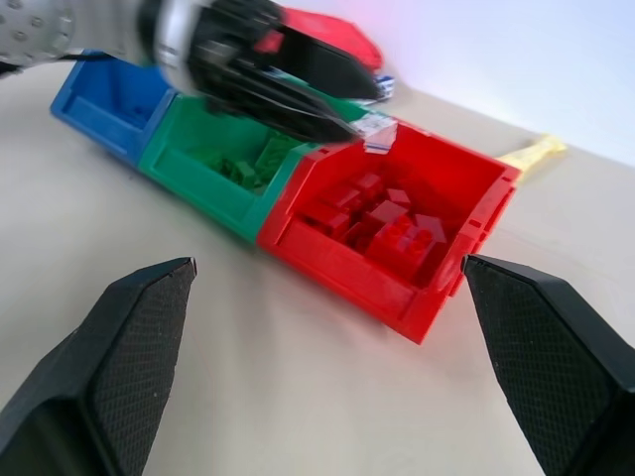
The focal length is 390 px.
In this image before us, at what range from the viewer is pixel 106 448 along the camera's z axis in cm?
5.8

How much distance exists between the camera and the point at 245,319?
24.0 cm

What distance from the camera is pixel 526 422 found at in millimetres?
75

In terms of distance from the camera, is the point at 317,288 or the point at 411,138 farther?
the point at 411,138

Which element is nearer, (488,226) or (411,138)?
(488,226)

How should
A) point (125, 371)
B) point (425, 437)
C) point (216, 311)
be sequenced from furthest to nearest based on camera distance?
point (216, 311), point (425, 437), point (125, 371)

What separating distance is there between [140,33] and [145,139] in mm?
112

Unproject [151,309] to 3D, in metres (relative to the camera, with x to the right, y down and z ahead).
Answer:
(-0.030, 0.014, 0.074)

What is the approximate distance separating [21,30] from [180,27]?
80mm

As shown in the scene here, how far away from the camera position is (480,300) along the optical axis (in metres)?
0.095

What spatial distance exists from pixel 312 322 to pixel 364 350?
3.6 cm

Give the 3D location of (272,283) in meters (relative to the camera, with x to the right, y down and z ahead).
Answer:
(-0.027, 0.032, 0.269)

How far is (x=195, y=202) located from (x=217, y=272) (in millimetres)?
54

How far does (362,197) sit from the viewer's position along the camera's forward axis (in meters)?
0.301

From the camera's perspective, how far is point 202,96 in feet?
0.710

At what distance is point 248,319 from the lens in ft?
0.790

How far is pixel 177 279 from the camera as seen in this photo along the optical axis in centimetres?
8.8

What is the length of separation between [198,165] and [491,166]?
0.747 feet

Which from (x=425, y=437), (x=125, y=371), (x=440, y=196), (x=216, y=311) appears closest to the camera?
(x=125, y=371)

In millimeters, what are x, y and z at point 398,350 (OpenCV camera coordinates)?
(53, 70, 240)

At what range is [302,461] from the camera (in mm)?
181

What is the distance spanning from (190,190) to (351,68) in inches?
5.47

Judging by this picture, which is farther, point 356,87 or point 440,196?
point 440,196
